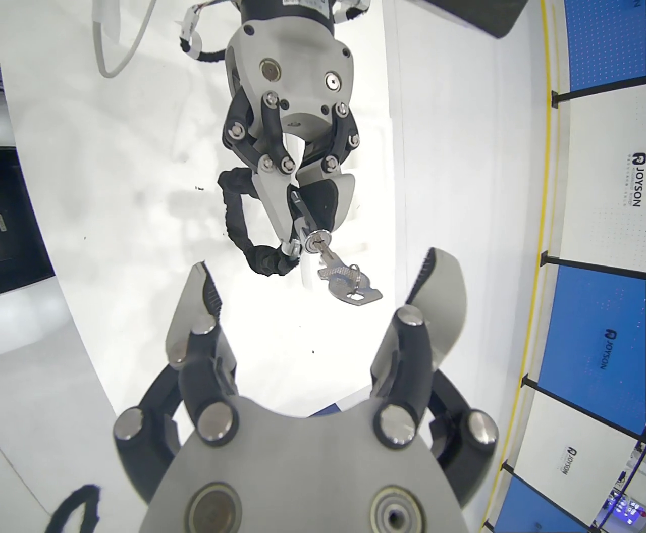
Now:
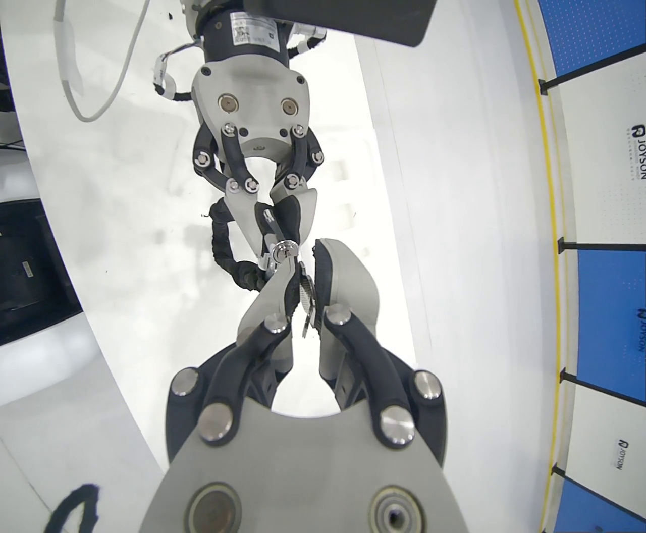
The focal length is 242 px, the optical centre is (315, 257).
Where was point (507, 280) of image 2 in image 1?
[489, 286]
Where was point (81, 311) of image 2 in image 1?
[53, 274]
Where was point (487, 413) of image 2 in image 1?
hidden
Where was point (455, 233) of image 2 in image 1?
[447, 234]
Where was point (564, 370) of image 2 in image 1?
[526, 376]
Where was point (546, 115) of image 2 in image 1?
[553, 128]
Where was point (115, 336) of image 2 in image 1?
[92, 307]
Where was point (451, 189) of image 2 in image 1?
[451, 189]
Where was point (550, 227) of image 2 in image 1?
[536, 240]
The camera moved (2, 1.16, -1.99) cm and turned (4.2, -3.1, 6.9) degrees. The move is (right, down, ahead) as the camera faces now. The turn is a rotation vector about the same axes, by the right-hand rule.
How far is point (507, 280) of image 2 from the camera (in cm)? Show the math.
Match in image 1: (489, 286)
Lens distortion: too large to triangulate
Depth ≈ 185.1 cm
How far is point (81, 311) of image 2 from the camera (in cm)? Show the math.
Match in image 1: (53, 274)
Lens distortion: too large to triangulate
Depth ≈ 55.0 cm
